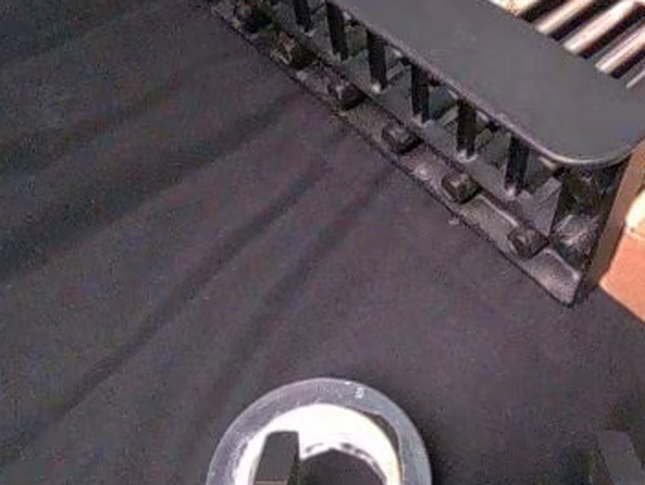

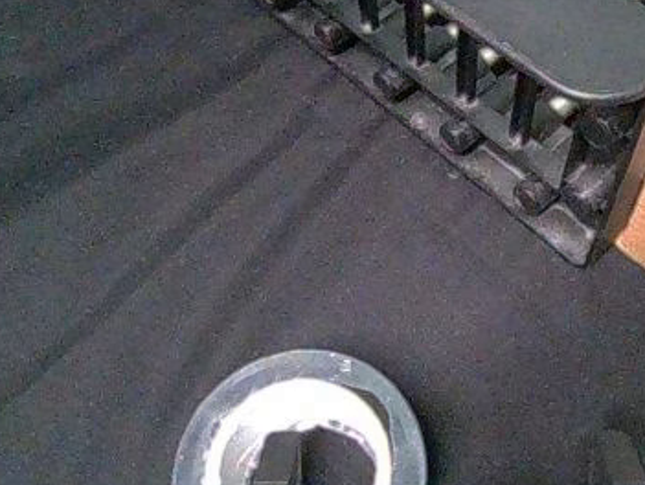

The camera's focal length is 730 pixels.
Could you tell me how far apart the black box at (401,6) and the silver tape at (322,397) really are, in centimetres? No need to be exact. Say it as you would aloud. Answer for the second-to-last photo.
eleven centimetres

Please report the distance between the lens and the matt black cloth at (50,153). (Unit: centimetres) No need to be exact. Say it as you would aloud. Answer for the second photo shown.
twenty-seven centimetres

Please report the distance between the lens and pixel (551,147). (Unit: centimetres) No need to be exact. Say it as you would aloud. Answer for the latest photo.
twenty-two centimetres

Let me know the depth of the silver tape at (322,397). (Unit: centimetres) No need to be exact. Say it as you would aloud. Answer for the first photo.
twenty centimetres

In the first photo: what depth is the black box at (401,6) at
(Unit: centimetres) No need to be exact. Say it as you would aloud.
twenty centimetres

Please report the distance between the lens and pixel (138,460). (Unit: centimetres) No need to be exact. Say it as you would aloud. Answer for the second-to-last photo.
twenty-three centimetres

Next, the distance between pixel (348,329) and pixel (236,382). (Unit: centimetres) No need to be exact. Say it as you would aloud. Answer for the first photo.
four centimetres

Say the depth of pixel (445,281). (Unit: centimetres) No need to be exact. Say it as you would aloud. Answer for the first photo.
twenty-five centimetres

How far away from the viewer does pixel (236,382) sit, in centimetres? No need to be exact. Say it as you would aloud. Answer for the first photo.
twenty-four centimetres

